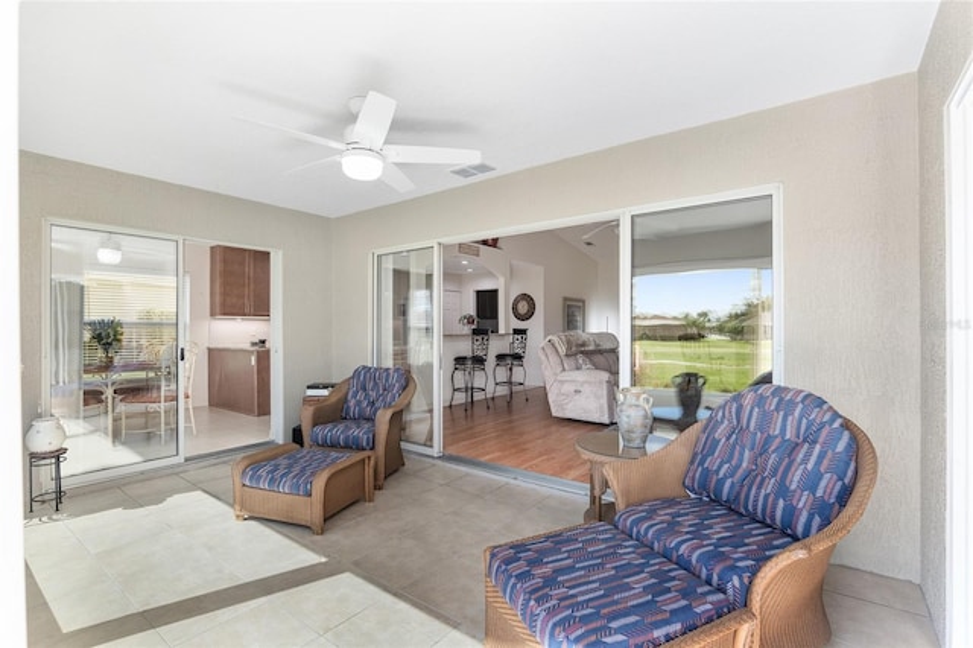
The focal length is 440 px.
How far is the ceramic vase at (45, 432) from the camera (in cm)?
320.1
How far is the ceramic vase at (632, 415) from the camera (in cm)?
257.6
